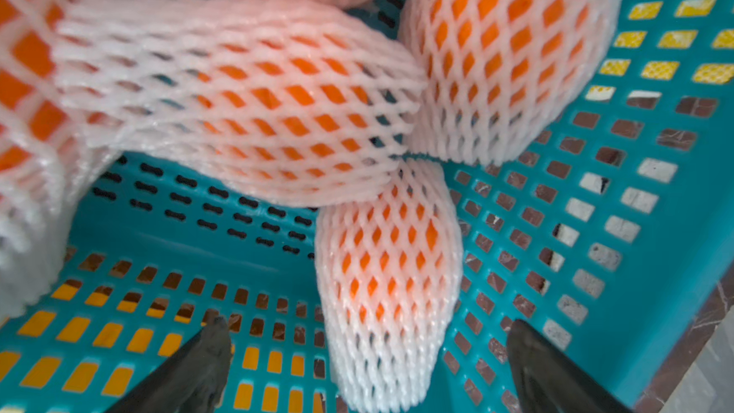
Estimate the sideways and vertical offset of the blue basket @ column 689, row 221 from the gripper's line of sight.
right 10.3 centimetres; up 3.4 centimetres
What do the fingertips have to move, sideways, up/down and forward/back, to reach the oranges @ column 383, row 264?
right 0.6 centimetres; up 0.8 centimetres; forward 2.0 centimetres
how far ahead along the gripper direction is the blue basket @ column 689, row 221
around 1.2 centimetres
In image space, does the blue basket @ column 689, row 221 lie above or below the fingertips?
above
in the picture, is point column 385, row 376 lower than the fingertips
yes
